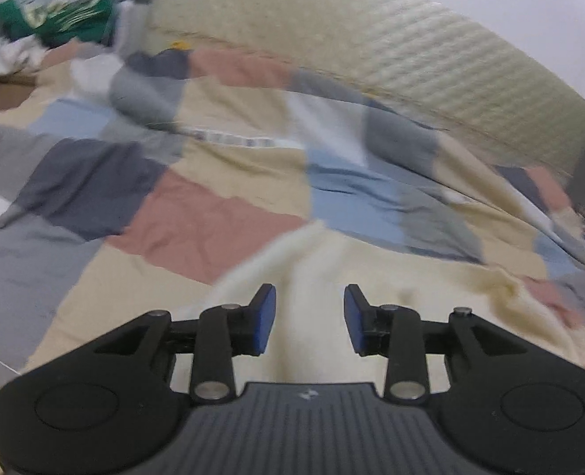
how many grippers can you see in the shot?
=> Just one
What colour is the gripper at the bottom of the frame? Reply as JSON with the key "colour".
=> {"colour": "black"}
i need the depth for the patchwork bed cover near (205, 220)
(in mm)
=> 428
Tell me the distance between the camera and the spot at pixel (523, 330). (in mm)
=> 322
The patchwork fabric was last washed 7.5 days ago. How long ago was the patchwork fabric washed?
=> 7.5 days ago
I'd like to know which is nearer the camera: the spot at pixel (85, 93) or the spot near (400, 43).
=> spot at pixel (85, 93)
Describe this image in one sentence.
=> A black gripper reaches in from the bottom edge over rumpled patchwork fabric in beige, blue, grey and dusty pink with faint purple floral prints, with a plain beige surface behind it.
